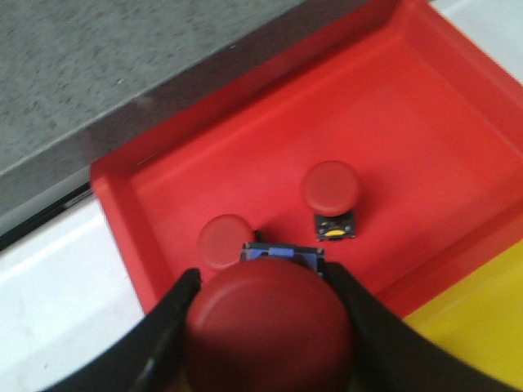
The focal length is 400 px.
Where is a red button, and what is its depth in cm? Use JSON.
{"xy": [267, 324], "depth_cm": 8.0}
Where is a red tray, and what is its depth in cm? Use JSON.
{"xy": [404, 102], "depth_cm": 35.6}
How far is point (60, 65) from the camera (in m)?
0.324
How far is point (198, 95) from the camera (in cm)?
32.9
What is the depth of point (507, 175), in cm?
31.4
